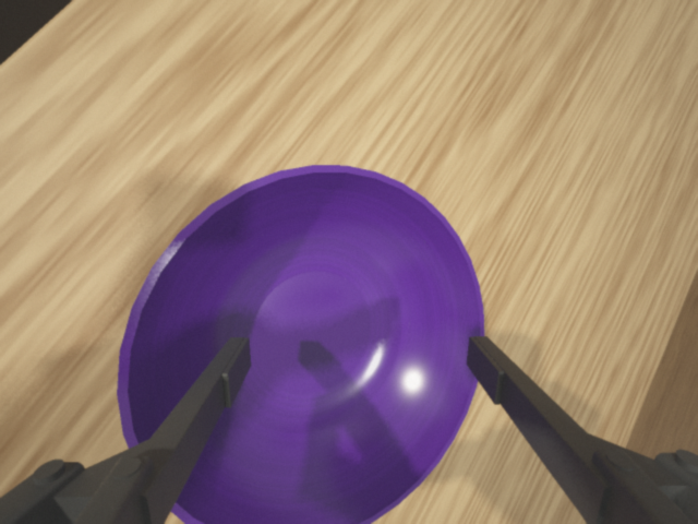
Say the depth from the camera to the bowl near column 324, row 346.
17.8 centimeters
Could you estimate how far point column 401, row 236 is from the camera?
17.0 centimeters
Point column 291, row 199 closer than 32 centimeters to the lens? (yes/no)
Yes
